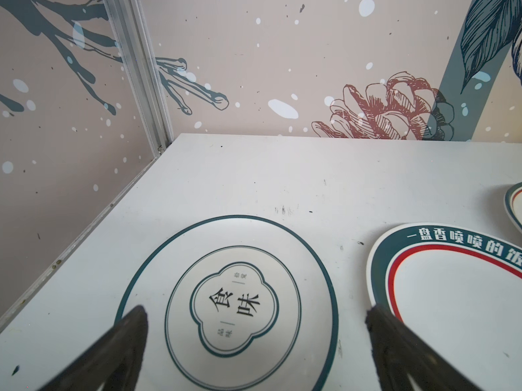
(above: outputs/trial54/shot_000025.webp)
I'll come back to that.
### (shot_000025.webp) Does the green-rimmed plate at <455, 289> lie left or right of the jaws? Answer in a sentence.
In the photo, the green-rimmed plate at <455, 289> is found to the right of the gripper.

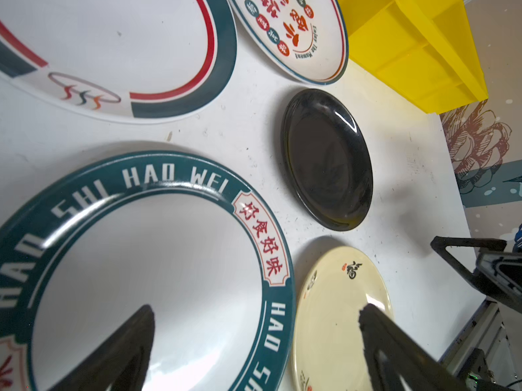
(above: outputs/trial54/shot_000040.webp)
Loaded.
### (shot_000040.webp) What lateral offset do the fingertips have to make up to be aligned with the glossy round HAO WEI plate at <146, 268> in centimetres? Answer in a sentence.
The lateral offset of the glossy round HAO WEI plate at <146, 268> from the gripper fingertips is 6.6 cm to the left.

